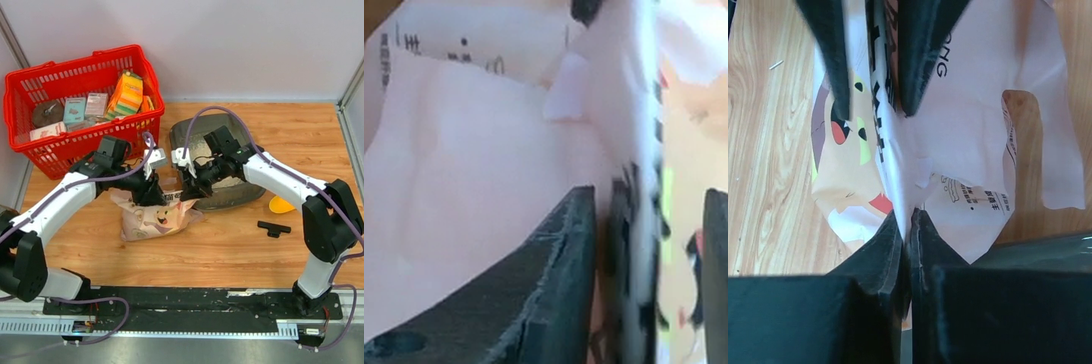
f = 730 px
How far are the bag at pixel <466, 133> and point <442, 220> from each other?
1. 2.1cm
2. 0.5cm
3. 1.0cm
1

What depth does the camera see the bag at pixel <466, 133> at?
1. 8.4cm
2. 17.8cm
2

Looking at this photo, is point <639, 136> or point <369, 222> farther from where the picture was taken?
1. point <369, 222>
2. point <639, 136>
1

